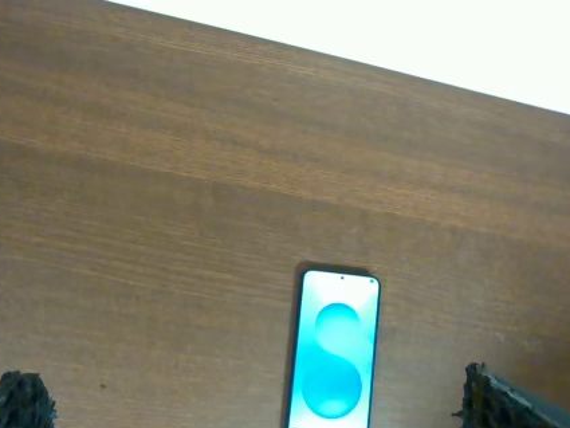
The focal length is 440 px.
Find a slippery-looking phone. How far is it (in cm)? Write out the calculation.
Position in the image: (337, 310)
Edges: (294, 357), (373, 365)
Apparent size = √((373 - 294)² + (365 - 357)²) = 79 px
Physical size ≈ 7.4 cm
Depth = focal length × physical size / apparent size = 440 × 7.4 / 79 = 41.2 cm
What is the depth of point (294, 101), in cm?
42.6
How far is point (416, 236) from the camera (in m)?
0.433
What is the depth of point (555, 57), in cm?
39.4
